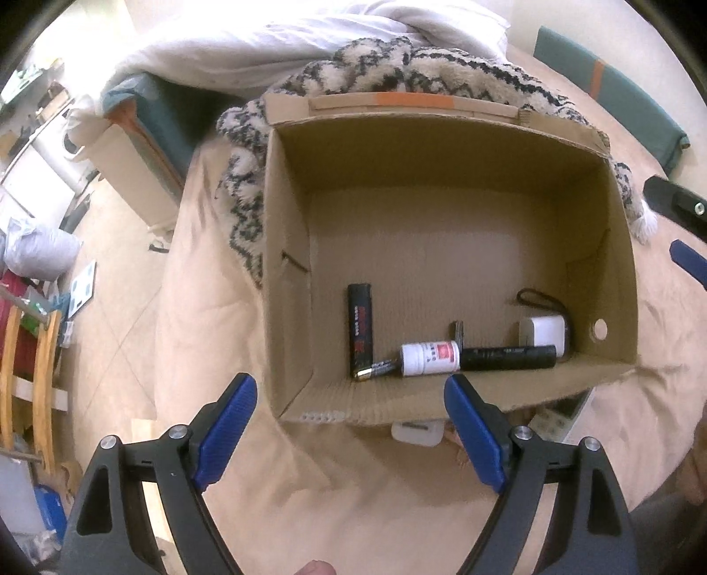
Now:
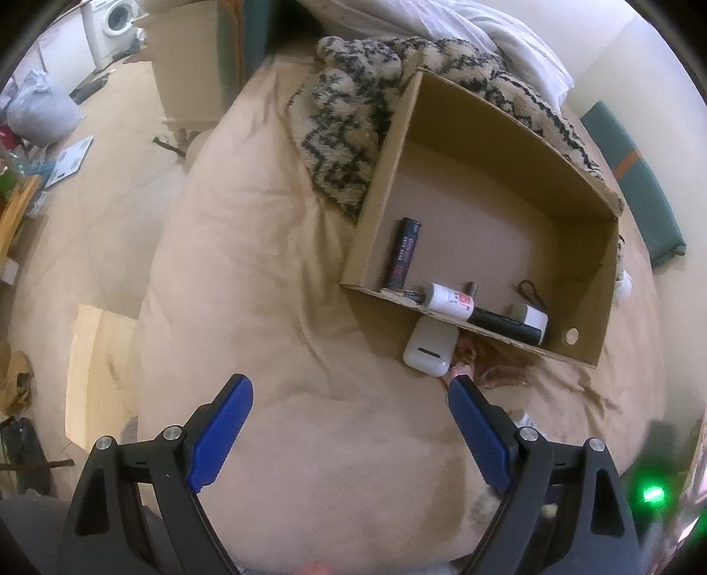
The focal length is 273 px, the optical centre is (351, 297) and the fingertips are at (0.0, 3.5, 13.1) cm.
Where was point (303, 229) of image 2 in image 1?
[259, 333]
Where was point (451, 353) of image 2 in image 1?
[442, 420]
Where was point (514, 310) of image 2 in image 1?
[521, 328]
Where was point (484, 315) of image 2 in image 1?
[478, 356]
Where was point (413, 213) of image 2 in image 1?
[360, 273]
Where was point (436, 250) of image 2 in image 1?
[402, 303]
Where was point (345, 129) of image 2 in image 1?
[258, 215]
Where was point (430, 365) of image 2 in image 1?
[421, 437]
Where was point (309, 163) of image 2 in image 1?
[242, 263]
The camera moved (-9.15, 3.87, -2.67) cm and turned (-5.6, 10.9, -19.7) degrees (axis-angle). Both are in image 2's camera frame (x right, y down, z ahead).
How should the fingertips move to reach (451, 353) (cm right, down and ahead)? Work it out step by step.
Match in image 1: (442, 420)
Lens distortion: noticeable, but triangulation still works here
With the camera's turn undone = (442, 420) rotated by (5.6, -10.9, 19.7) degrees = (347, 400)
Parallax in x = 347 − 451 = -104 px
Pixels from centre = 347 − 351 = -4 px
Depth = (focal length × move right − pixels from centre × move ahead) ÷ parallax = (273 × (-9.15) − (-4) × (-2.67)) ÷ (-104) = (-2497.95 − 10.68) ÷ (-104) = -2508.63 ÷ (-104) = 24.1 cm
Right of the camera ≈ 9.4 cm
Down from the camera ≈ 5.2 cm
From the fingertips = (right, down, depth) − fingertips = (9.4, 5.2, 24.1) − (0.0, 3.5, 13.1) = (9.4, 1.7, 11.0) cm
Between the fingers? no
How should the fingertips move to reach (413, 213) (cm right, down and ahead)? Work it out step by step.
Match in image 1: (360, 273)
Lens distortion: small
With the camera's turn undone = (360, 273) rotated by (5.6, -10.9, 19.7) degrees = (321, 241)
Parallax in x = 321 − 413 = -92 px
Pixels from centre = 321 − 351 = -30 px
Depth = (focal length × move right − pixels from centre × move ahead) ÷ parallax = (273 × (-9.15) − (-30) × (-2.67)) ÷ (-92) = (-2497.95 − 80.1) ÷ (-92) = -2578.05 ÷ (-92) = 28.0 cm
Right of the camera ≈ 6.7 cm
Down from the camera ≈ -9.1 cm
From the fingertips = (right, down, depth) − fingertips = (6.7, -9.1, 28.0) − (0.0, 3.5, 13.1) = (6.7, -12.6, 14.9) cm
Between the fingers? no
